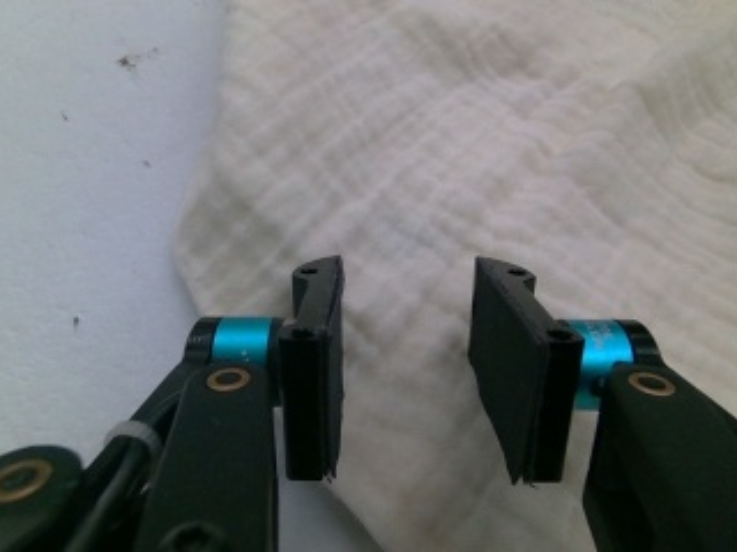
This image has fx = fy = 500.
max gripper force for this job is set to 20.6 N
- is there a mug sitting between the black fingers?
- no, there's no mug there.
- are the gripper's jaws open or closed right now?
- the gripper is open, with a gap between its jaws.
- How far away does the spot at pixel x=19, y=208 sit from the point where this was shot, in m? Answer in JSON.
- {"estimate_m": 0.13}
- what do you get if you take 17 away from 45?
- 45 minus 17 is 28.
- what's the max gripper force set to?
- 20.6 N
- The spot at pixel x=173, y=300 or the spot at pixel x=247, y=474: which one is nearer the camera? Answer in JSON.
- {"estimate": "spot at pixel x=247, y=474"}
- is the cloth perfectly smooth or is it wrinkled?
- it's wrinkled, with creases all over it.
